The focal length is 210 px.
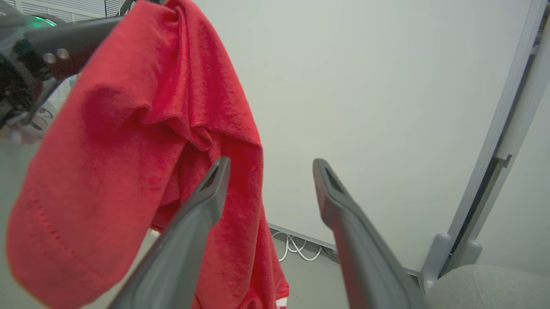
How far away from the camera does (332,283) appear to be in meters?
0.687

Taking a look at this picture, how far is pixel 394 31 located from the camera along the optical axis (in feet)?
1.685

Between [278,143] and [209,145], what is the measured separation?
1.993 ft

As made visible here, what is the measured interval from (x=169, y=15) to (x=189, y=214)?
9.7 centimetres

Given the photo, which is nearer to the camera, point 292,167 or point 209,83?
point 209,83

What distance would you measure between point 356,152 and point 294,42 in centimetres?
37.7

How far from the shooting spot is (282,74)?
65.5 cm

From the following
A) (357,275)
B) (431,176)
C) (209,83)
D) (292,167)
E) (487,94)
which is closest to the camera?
(357,275)

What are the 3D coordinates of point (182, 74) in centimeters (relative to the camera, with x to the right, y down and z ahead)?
(-4.4, -3.9, 10.3)

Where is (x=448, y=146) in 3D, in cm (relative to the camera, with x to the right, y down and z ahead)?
(46.1, -2.0, 53.5)

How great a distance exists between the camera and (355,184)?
25.99 inches

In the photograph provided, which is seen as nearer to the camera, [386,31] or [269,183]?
[386,31]

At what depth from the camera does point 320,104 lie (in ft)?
2.079

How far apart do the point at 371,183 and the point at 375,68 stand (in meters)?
0.331

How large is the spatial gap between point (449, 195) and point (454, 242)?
0.522ft

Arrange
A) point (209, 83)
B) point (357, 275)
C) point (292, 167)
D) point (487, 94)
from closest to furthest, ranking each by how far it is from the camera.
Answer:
point (357, 275) < point (209, 83) < point (487, 94) < point (292, 167)

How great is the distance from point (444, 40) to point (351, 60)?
0.704 ft

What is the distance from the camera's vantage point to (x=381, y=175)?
62.1cm

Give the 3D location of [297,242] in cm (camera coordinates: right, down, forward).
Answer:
(10.0, 36.0, 84.5)

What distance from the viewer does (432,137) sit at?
0.544 metres

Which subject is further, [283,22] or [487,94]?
[283,22]

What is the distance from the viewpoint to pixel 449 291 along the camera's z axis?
13.90 inches

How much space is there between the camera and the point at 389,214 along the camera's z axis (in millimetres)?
643
